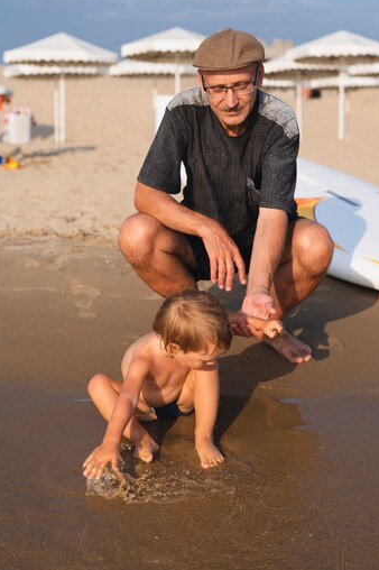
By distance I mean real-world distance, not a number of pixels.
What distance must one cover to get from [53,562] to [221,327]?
82 cm

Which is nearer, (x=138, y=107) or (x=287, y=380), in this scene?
(x=287, y=380)

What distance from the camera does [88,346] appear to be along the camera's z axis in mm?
3274

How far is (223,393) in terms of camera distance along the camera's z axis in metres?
2.83

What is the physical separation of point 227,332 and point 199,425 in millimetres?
328

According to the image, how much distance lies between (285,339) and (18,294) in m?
1.55

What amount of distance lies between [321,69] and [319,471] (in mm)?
19606

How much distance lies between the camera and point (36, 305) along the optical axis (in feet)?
12.5

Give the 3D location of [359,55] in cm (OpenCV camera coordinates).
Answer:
(376, -508, 1662)

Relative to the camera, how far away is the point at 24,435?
2401mm

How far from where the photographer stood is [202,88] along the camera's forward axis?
2.88 metres

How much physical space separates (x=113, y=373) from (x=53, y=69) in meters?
18.3

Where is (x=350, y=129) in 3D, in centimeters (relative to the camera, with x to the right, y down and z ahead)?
(577, -557, 2690)

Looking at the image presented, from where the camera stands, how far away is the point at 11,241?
531 centimetres

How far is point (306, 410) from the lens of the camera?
8.78ft

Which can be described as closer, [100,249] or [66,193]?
[100,249]

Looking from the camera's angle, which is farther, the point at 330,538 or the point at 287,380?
the point at 287,380

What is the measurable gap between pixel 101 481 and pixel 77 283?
2.25m

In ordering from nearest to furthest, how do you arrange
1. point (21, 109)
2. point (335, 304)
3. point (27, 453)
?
point (27, 453)
point (335, 304)
point (21, 109)

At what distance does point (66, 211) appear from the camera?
22.9ft

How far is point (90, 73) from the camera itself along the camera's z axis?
63.4ft

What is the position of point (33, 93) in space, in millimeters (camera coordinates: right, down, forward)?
(-6807, -8319, 32706)

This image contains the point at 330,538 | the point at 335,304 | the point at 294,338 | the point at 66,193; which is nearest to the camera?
the point at 330,538
